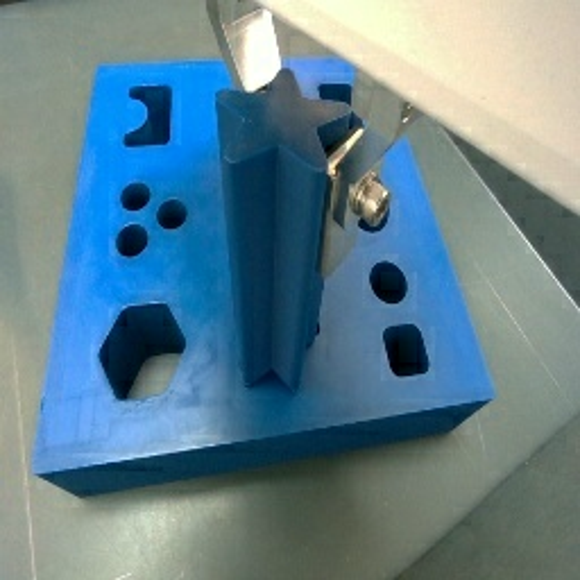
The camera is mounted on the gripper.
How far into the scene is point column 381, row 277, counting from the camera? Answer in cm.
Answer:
I'd estimate 22.2 cm.
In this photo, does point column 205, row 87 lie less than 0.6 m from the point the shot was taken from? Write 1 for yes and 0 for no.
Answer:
1
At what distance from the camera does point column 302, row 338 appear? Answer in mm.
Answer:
Roughly 148 mm.
